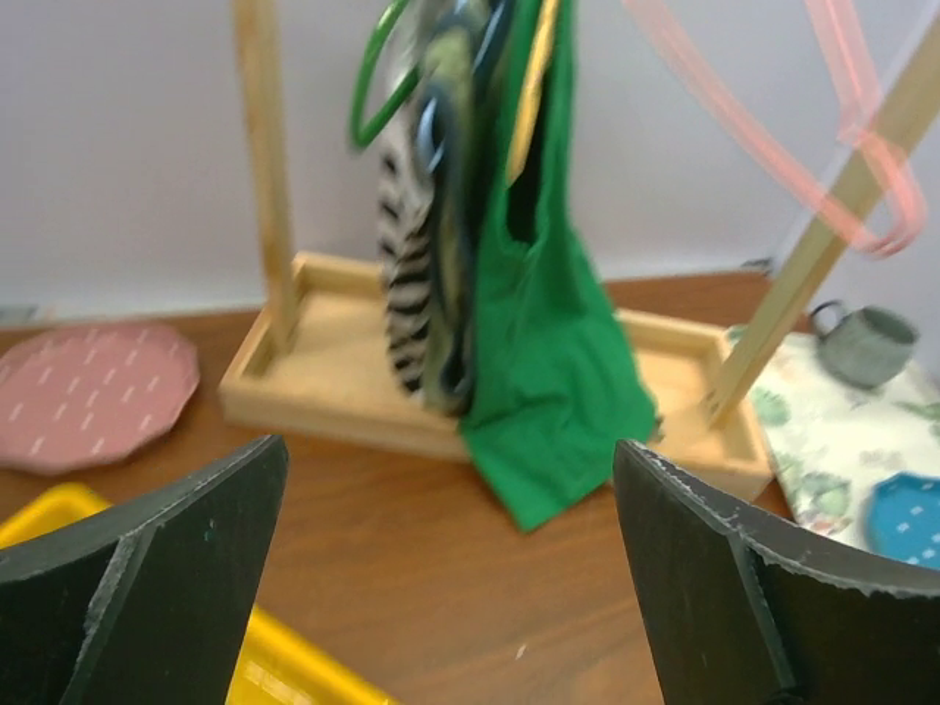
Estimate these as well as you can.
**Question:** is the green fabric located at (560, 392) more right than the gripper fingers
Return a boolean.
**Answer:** true

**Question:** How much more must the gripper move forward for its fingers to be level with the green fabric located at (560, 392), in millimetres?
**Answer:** 272

